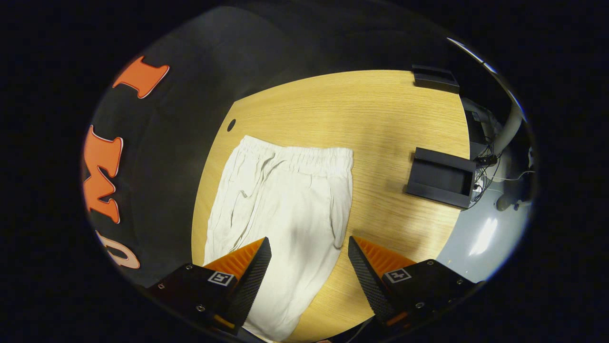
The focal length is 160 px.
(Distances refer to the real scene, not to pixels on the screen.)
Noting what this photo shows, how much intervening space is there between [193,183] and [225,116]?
0.372 meters

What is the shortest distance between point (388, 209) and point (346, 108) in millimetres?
185

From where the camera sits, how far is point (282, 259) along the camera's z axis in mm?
198

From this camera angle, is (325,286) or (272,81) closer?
(325,286)

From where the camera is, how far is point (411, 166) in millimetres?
140

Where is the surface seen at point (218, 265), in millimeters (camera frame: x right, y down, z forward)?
(-63, 74, 78)

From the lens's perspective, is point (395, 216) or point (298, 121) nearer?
point (395, 216)

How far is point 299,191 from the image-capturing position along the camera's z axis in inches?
8.63

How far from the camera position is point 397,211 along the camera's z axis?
0.143 meters

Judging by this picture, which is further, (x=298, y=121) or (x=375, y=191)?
(x=298, y=121)

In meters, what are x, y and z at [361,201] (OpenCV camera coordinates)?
(0.067, 0.035, 0.172)

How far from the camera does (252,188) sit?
29.1 centimetres

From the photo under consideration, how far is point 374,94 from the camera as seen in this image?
0.196 m

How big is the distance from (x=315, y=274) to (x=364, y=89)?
337 millimetres

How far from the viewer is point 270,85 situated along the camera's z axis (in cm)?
62.9

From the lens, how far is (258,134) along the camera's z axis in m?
0.351

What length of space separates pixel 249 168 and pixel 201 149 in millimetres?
409

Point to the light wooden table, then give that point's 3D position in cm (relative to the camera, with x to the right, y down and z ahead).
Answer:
(380, 114), at (10.8, -9.9, 18.4)
